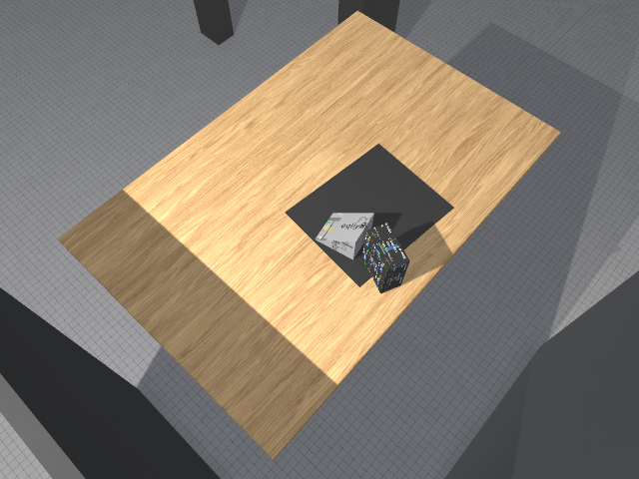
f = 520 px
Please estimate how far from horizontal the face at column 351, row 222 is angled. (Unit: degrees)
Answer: 40
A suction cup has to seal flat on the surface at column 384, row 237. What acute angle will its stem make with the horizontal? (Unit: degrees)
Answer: 90
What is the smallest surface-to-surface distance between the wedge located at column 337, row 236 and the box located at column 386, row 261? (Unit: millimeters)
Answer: 12
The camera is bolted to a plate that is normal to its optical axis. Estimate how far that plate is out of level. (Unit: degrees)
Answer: 28
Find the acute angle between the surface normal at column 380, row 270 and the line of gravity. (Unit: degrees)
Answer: 90
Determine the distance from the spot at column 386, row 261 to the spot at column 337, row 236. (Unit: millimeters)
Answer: 136
